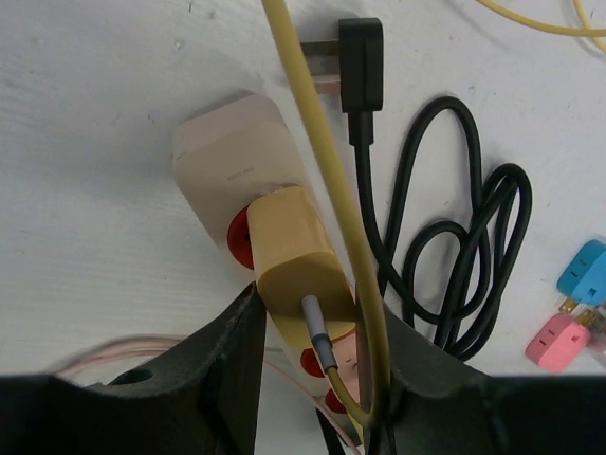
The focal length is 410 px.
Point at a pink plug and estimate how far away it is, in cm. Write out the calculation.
Pixel: (563, 339)
Endpoints: (539, 365), (576, 322)
Apparent size = sqrt((576 - 539)^2 + (365 - 322)^2) = 57 px
Actual size: about 5.4 cm
Depth = focal length * actual size / apparent size = 410 * 5.4 / 57 = 38.8 cm
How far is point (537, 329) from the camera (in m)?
0.392
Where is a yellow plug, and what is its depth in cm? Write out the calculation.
Pixel: (297, 265)
Endpoints: (257, 284), (334, 253)
Apparent size = sqrt((334 - 257)^2 + (284 - 253)^2) = 83 px
Actual size: about 2.5 cm
Depth = focal length * actual size / apparent size = 410 * 2.5 / 83 = 12.3 cm
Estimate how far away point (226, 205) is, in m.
0.159
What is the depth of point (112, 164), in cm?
16.6
